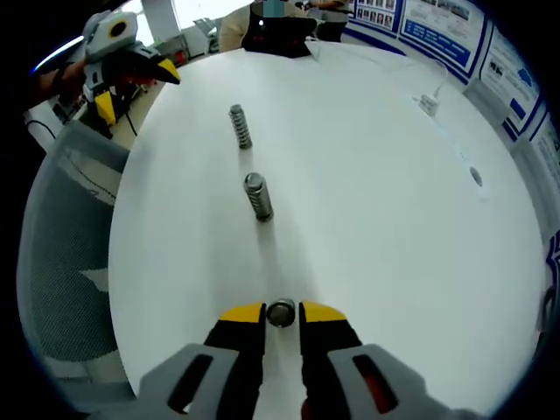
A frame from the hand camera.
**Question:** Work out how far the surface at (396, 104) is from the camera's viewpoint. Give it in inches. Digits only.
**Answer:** 9.9

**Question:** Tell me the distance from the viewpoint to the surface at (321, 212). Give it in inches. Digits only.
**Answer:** 6.7

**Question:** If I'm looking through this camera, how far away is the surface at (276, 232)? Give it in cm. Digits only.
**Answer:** 16.4

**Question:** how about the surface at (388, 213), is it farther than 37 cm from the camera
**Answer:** no

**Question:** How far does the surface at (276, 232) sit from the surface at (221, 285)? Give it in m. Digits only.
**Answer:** 0.068

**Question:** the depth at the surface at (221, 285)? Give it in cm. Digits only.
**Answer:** 14.6

